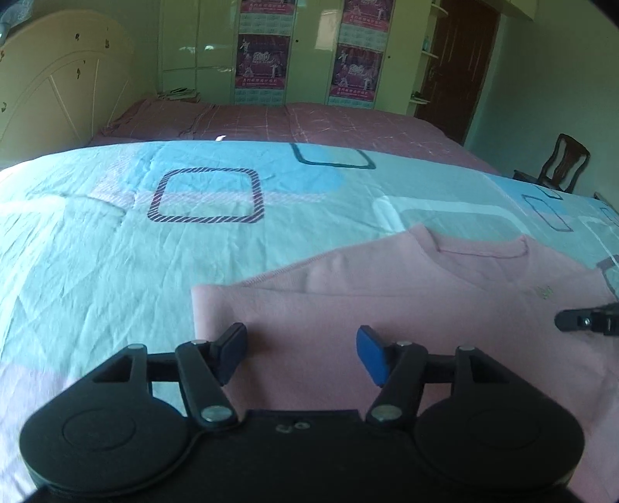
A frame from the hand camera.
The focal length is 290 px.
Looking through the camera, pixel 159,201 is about 24 centimeters away.
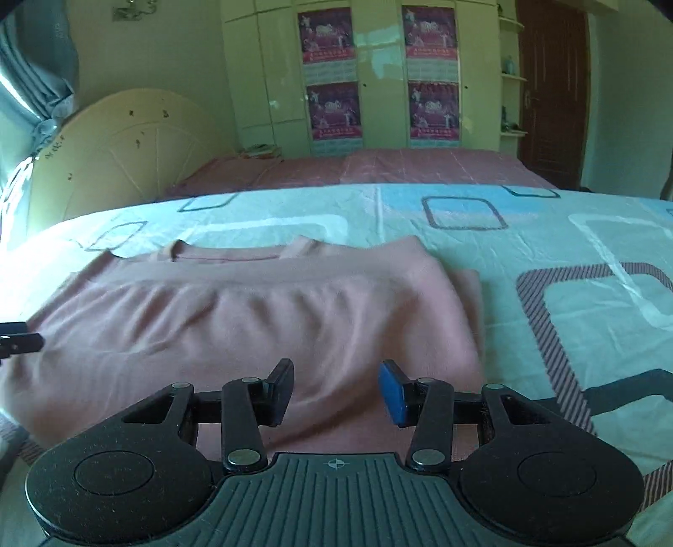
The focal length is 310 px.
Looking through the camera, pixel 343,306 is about 25 centimeters away.
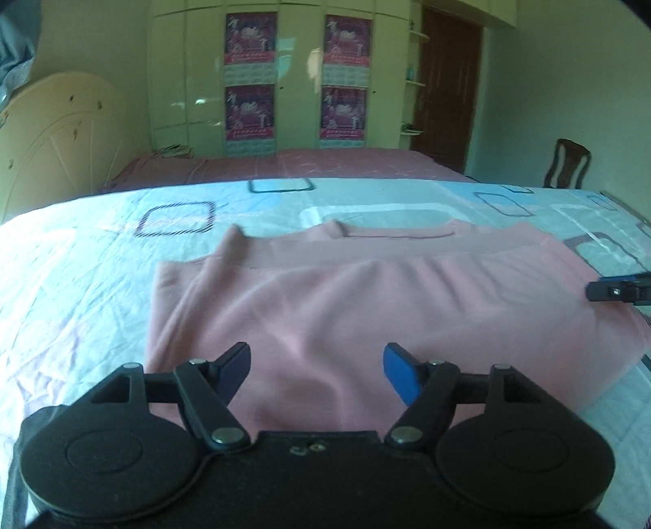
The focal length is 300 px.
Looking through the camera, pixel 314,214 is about 39 centimeters away.
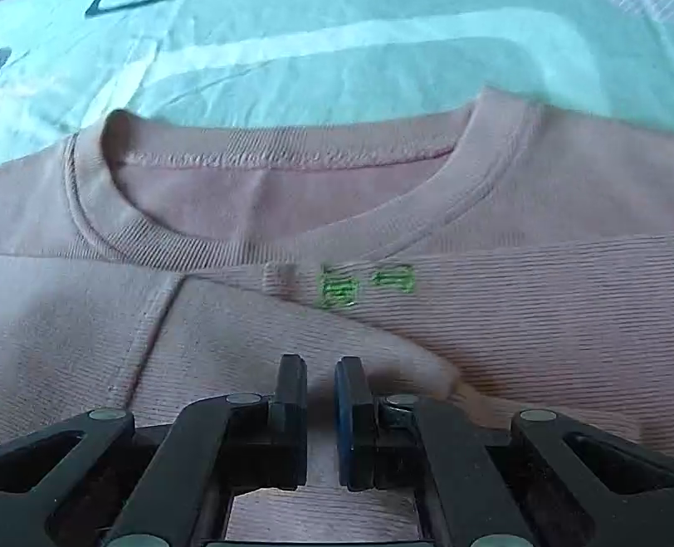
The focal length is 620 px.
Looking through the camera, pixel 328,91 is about 27 centimeters away.
